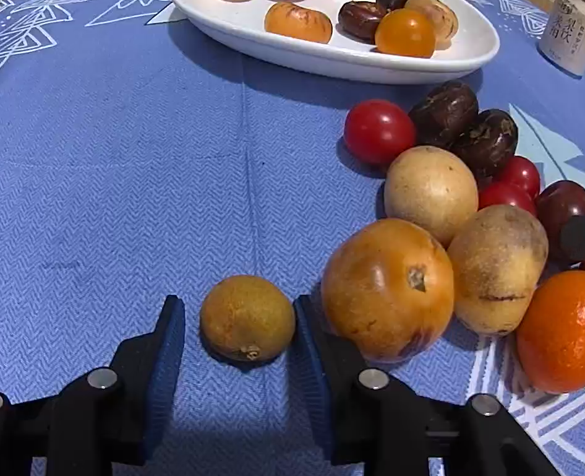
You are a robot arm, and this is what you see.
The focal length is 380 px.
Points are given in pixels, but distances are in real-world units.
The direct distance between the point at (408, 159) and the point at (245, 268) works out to 3 inches.
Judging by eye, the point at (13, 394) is 4 inches from the camera.
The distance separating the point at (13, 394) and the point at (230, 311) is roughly 3 inches.
